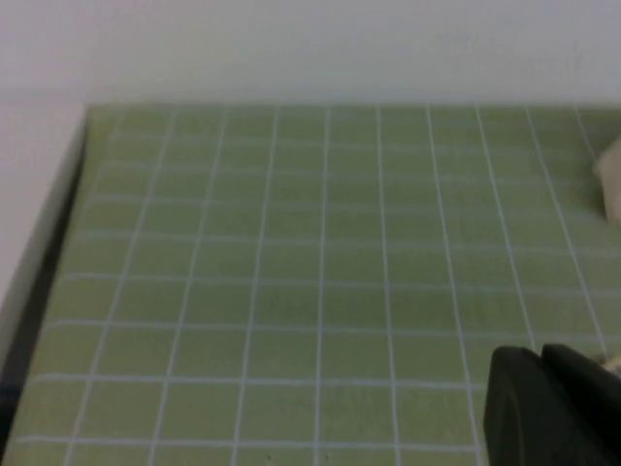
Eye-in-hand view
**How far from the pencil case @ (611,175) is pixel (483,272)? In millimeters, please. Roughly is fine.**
Roughly 136 mm.

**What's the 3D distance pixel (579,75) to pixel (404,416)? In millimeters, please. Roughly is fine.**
Roughly 398 mm.

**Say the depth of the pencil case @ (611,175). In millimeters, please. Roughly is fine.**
Roughly 477 mm.

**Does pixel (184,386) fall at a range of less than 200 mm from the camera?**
No.

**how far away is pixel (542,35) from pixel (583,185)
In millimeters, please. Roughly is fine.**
Roughly 146 mm.

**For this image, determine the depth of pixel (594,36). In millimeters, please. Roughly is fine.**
Roughly 545 mm.

